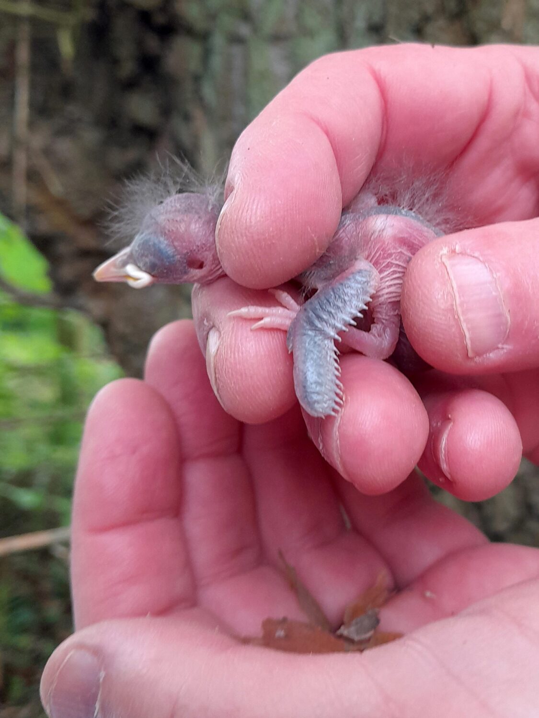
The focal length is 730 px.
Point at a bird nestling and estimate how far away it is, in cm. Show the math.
Pixel: (326, 286)
Opposite edges: (113, 228), (398, 288)
Span in pixels = sqrt((398 - 113)^2 + (288 - 228)^2) = 291 px
Physical span ≈ 4.6 cm
Depth = focal length * physical span / span in pixels = 730 * 4.6 / 291 = 11.5 cm
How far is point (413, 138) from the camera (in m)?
0.13
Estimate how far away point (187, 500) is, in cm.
13.4
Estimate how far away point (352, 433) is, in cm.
9.9
